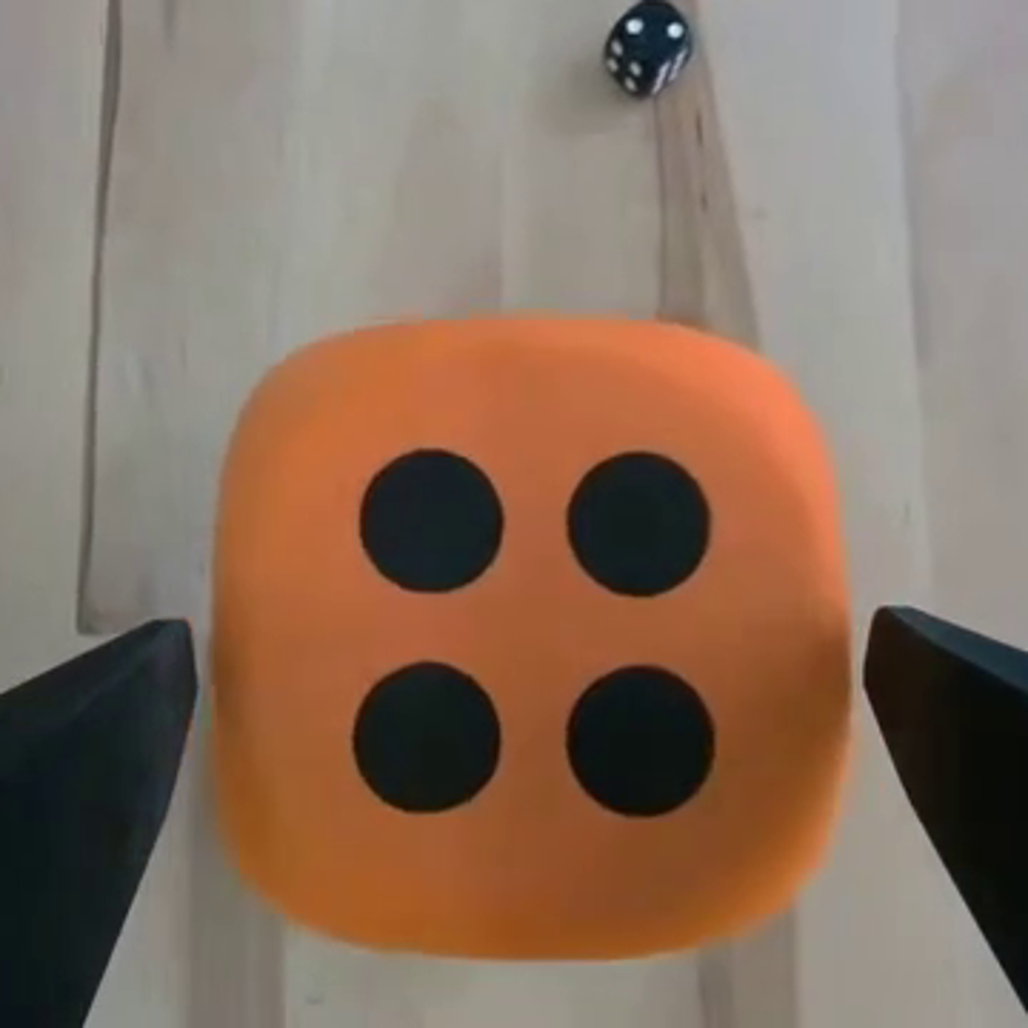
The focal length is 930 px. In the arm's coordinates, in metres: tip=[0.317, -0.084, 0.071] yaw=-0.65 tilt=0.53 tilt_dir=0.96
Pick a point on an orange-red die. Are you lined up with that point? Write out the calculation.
Orange-red die: at (535, 603)
Going straight down, the gripper lands at: (552, 666)
Offset right in the image: about -0.003 m
Offset up in the image: about 0.007 m
Image right, in the arm's axes = (cos(yaw), sin(yaw)) = (cos(-0.65), sin(-0.65)) = (0.796, -0.605)
Image up, in the arm's axes = (-sin(yaw), cos(yaw)) = (0.605, 0.796)
Move = offset right * image right + offset up * image up = -0.003 * (0.796, -0.605) + 0.007 * (0.605, 0.796) = (0.002, 0.007) m
Target = tip + move = (0.317, -0.084) + (0.002, 0.007) = (0.319, -0.077) m
Distance to move = sqrt(0.002^2 + 0.007^2) = 0.007 m
Lined up (within 0.02 m)? 0.007 < 0.02, so yes
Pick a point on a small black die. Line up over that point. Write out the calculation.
Small black die: at (649, 72)
Going straight down, the gripper lands at: (552, 666)
Offset right in the image: about 0.027 m
Offset up in the image: about 0.123 m
Image right, in the arm's axes = (cos(yaw), sin(yaw)) = (cos(-0.65), sin(-0.65)) = (0.796, -0.605)
Image up, in the arm's axes = (-sin(yaw), cos(yaw)) = (0.605, 0.796)
Move = offset right * image right + offset up * image up = 0.027 * (0.796, -0.605) + 0.123 * (0.605, 0.796) = (0.096, 0.082) m
Target = tip + move = (0.317, -0.084) + (0.096, 0.082) = (0.413, -0.002) m
Distance to move = sqrt(0.096^2 + 0.082^2) = 0.126 m
Lined up before moving (within 0.02 m)? 0.126 >= 0.02, so no
